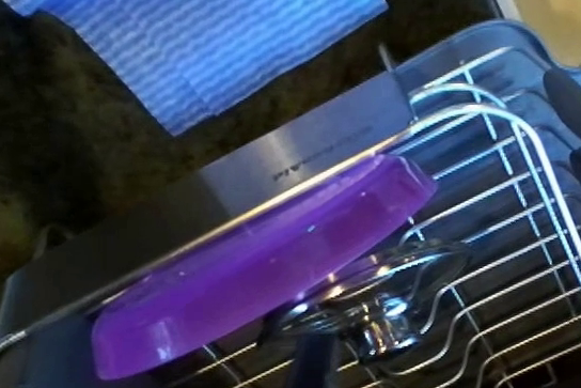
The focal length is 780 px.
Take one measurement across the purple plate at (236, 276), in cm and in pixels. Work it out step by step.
Real size ~ 16.7 cm
Opposite edges: (93, 349), (431, 180)
Size in the image = sqrt((431 - 93)**2 + (349 - 180)**2) = 378 px
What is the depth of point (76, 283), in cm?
43.6
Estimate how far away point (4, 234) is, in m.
0.526
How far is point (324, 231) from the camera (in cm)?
31.1
